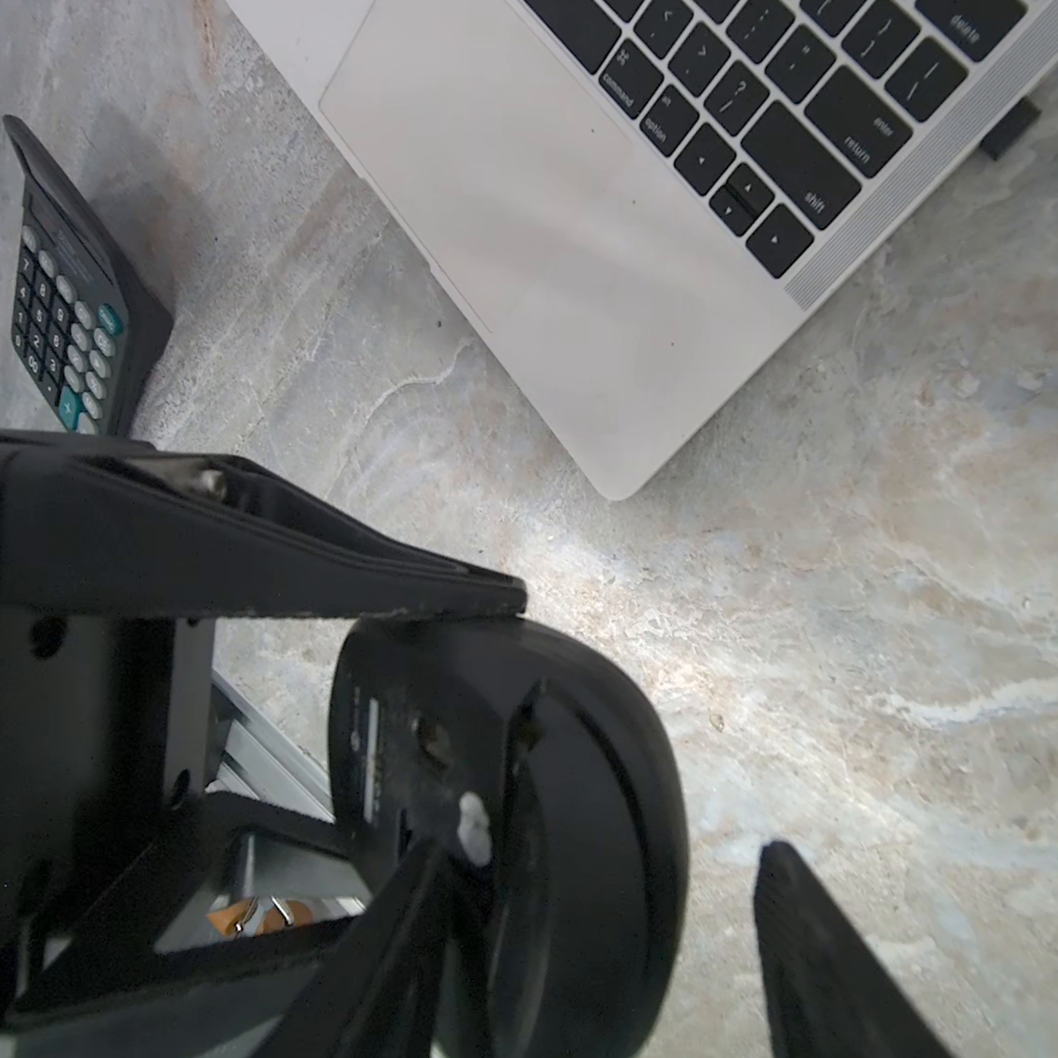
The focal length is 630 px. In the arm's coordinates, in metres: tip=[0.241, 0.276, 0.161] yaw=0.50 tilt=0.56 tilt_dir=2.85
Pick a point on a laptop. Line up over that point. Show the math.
Laptop: at (646, 139)
Where the gripper would land: (614, 877)
Offset right in the image ≈ -0.050 m (measured parallel to the ground, though from here the point appears right of the landing spot)
Offset up in the image ≈ 0.167 m
Image right, in the arm's axes = (cos(yaw), sin(yaw)) = (cos(0.50), sin(0.50)) = (0.878, 0.479)
Image up, in the arm's axes = (-sin(yaw), cos(yaw)) = (-0.479, 0.878)
Move = offset right × image right + offset up × image up = -0.050 × (0.878, 0.479) + 0.167 × (-0.479, 0.878) = (-0.124, 0.123) m
Target = tip + move = (0.241, 0.276) + (-0.124, 0.123) = (0.117, 0.399) m
Distance to move = √((-0.124)² + 0.123²) = 0.175 m
Already lined up (within 0.02 m)? 0.175 ≥ 0.02, so no
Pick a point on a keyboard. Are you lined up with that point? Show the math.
Keyboard: at (777, 65)
Where the gripper would land: (614, 877)
Offset right in the image ≈ -0.003 m
Offset up in the image ≈ 0.180 m
Image right, in the arm's axes = (cos(yaw), sin(yaw)) = (cos(0.50), sin(0.50)) = (0.878, 0.479)
Image up, in the arm's axes = (-sin(yaw), cos(yaw)) = (-0.479, 0.878)
Move = offset right × image right + offset up × image up = -0.003 × (0.878, 0.479) + 0.180 × (-0.479, 0.878) = (-0.089, 0.157) m
Target = tip + move = (0.241, 0.276) + (-0.089, 0.157) = (0.152, 0.433) m
Distance to move = √((-0.089)² + 0.157²) = 0.180 m
Lined up (within 0.02 m)? 0.180 ≥ 0.02, so no
